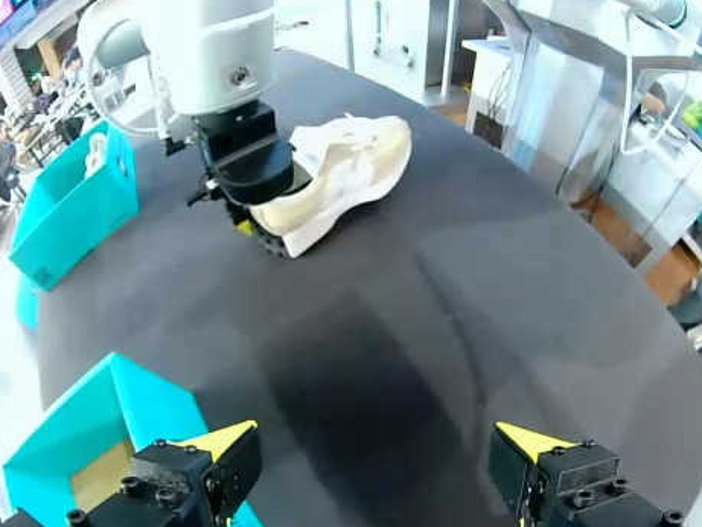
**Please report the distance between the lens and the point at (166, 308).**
412 millimetres.

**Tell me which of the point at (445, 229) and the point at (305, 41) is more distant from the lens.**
The point at (305, 41).

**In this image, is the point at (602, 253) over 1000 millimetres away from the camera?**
No.

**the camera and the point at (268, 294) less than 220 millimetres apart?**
No.

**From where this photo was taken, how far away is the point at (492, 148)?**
562 millimetres.

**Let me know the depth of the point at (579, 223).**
443 millimetres.

